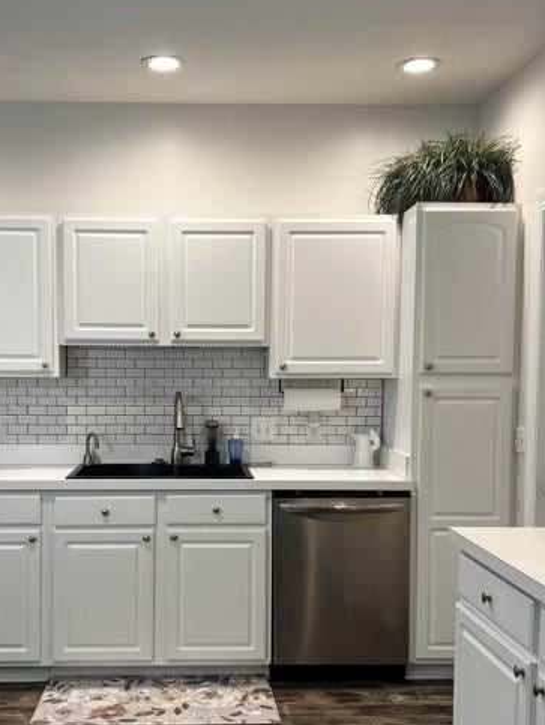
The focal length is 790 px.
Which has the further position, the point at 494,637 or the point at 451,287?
the point at 451,287

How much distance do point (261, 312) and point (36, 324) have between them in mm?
1052

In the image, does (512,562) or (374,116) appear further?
(374,116)

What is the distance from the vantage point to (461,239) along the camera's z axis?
3.56 metres

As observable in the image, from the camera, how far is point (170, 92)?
3.83 meters

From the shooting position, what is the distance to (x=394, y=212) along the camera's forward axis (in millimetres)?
3831

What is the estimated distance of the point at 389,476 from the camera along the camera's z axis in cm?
369

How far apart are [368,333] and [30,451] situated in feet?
5.83

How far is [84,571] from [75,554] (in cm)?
8

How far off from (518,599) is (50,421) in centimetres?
261

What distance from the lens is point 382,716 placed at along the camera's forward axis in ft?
10.5

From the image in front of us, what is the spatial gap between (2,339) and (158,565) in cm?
127

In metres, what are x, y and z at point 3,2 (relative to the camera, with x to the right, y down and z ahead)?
(-0.96, -1.28, 2.85)

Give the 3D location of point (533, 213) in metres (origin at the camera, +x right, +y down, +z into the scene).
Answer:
(1.09, -0.62, 3.48)

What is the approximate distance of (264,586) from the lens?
3.49m

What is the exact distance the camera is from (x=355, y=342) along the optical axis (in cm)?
378

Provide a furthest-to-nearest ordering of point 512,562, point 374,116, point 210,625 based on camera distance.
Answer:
point 374,116 → point 210,625 → point 512,562

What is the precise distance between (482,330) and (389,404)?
637 mm

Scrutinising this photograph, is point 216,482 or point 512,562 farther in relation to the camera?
point 216,482

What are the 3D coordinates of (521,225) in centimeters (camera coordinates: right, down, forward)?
(107, -59, 358)

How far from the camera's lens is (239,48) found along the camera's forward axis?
3.32m

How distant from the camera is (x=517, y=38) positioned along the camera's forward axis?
10.8 ft

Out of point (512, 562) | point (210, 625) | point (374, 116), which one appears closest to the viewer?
point (512, 562)
